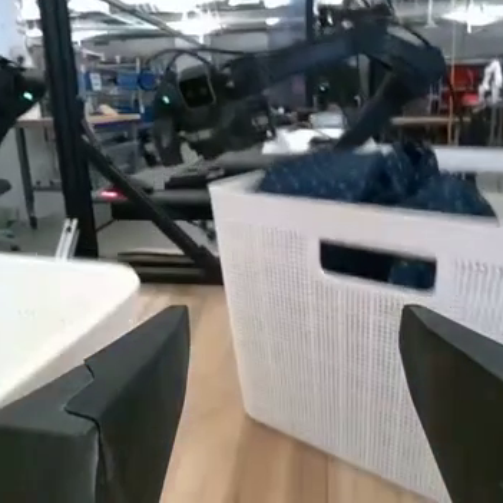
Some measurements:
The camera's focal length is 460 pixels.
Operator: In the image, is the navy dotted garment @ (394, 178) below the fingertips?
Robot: No.
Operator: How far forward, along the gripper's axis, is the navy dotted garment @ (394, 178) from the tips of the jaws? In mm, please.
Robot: Roughly 320 mm.
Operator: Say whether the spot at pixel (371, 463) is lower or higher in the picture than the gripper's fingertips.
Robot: The spot at pixel (371, 463) is lower in the picture.
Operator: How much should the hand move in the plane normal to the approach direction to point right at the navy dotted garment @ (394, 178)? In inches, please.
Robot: Move the gripper 4.8 in to the right and 1.3 in down.
